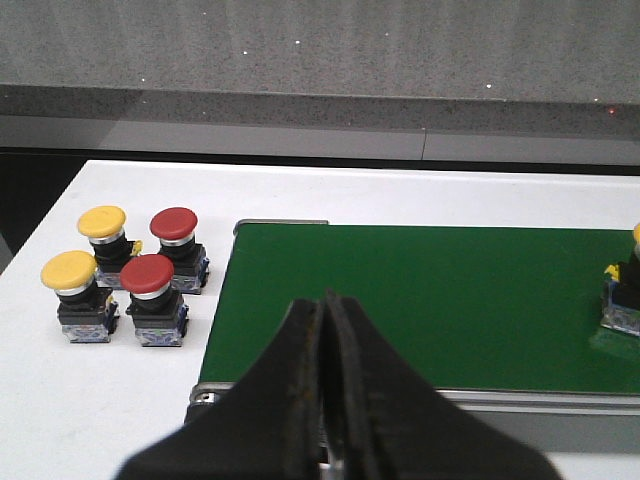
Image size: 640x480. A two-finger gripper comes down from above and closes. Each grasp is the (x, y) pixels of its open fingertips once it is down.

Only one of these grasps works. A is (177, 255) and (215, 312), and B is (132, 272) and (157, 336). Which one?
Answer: B

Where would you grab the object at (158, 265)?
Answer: [[114, 312], [193, 284]]

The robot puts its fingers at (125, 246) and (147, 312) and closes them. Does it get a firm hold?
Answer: No

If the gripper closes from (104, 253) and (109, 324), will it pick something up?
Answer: No

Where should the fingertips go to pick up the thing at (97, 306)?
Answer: [[43, 294], [118, 294]]

